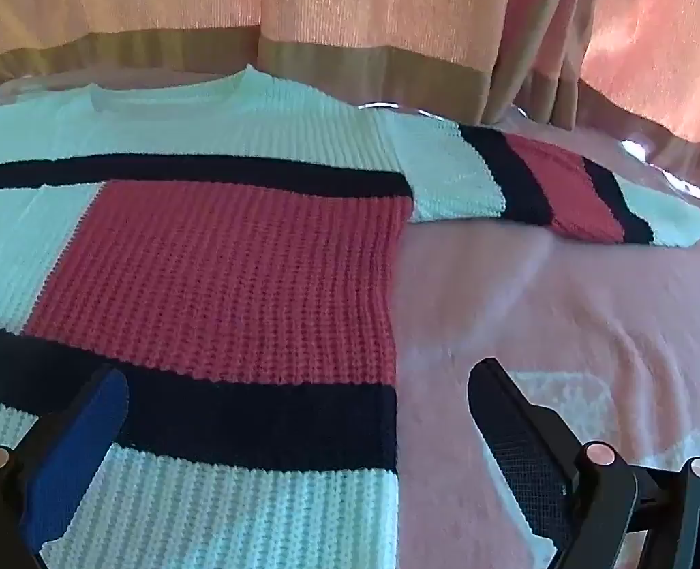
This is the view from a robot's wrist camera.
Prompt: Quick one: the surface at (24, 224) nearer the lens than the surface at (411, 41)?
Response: Yes

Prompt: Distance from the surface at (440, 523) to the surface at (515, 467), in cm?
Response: 10.4 centimetres

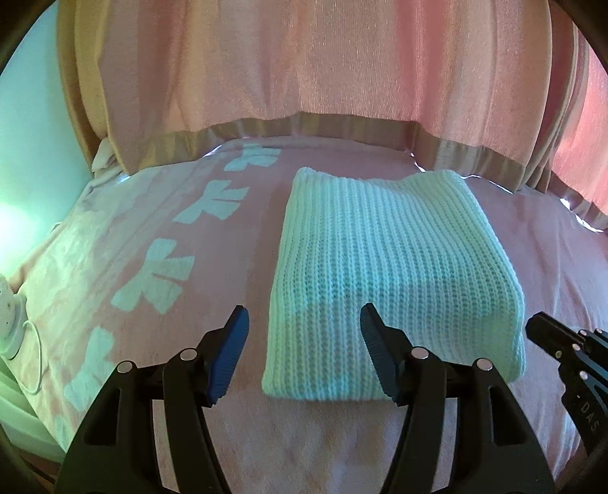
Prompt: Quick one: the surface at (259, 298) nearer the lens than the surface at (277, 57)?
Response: Yes

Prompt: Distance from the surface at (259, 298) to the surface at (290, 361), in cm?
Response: 9.1 centimetres

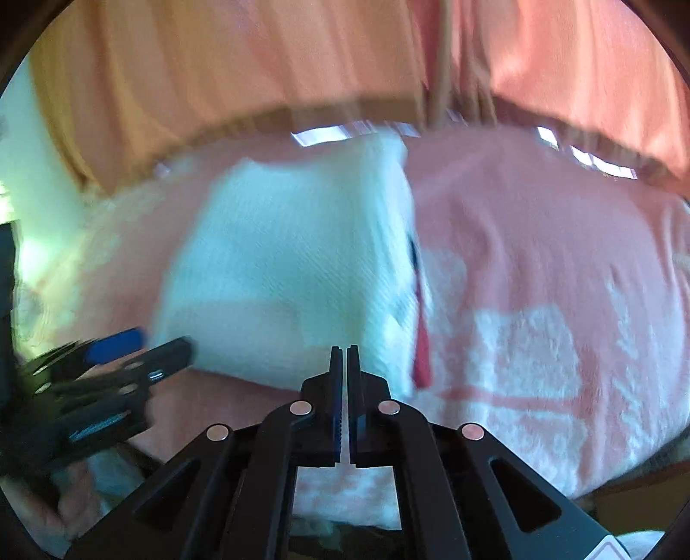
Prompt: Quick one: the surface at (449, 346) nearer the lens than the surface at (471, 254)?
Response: Yes

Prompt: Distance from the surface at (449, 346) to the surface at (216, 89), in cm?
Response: 63.8 centimetres

